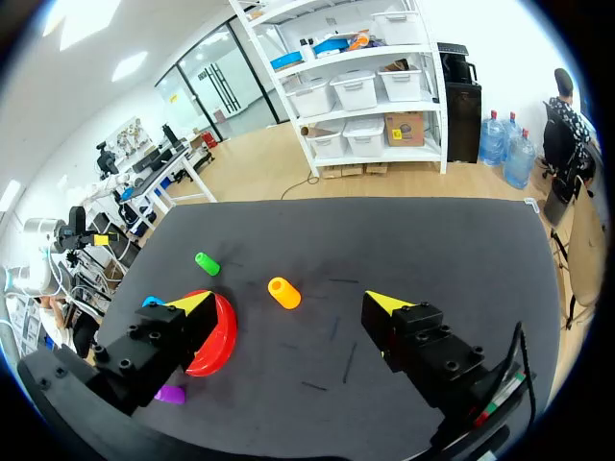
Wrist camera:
Query: Work out whether point 143,137 or point 412,168 is the more distant one.
Result: Point 143,137.
Query: How far does the camera sit from point 211,80 (feet)?
Result: 9.6 feet.
Query: Range to point 192,160 (feet)?
Result: 11.1 feet.
Query: For this image, determine the depth of point 397,254. Measure in feet.
Result: 0.9 feet.
